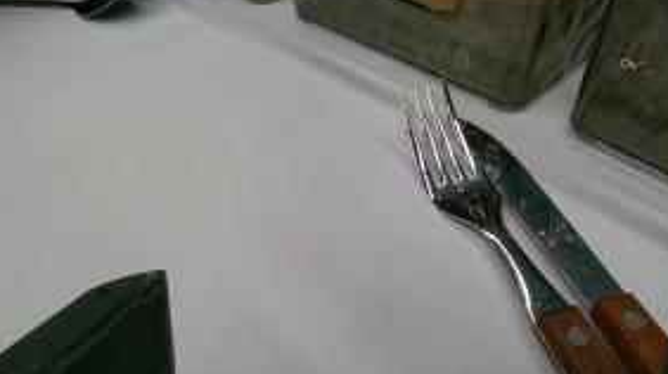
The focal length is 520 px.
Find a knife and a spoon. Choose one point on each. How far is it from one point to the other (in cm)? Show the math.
Knife: pixel (638, 339), depth ≈ 13.7 cm
Spoon: pixel (91, 8), depth ≈ 30.0 cm
Gap across the image ≈ 28.7 cm
Depth gap = 30.0 − 13.7 = 16.3 cm
Distance = √(gap across the image² + depth gap²) = √(28.7² + 16.3²) = 33.0 cm
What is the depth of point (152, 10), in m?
0.30
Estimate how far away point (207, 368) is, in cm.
14.7
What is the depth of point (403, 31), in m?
0.24
